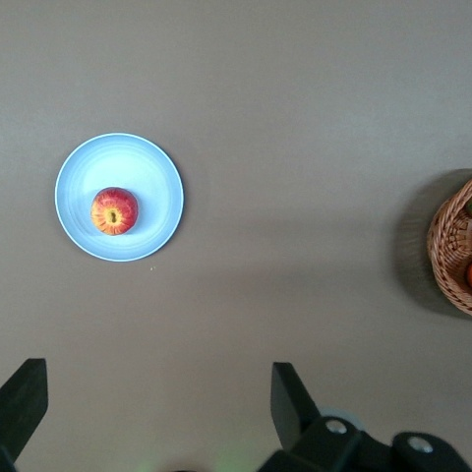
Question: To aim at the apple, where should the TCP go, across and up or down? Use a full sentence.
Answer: Centering the claw on the apple means moving it 91 mm left and 77 mm up.

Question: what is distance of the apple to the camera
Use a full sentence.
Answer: The scene depth at the apple is 553 mm.

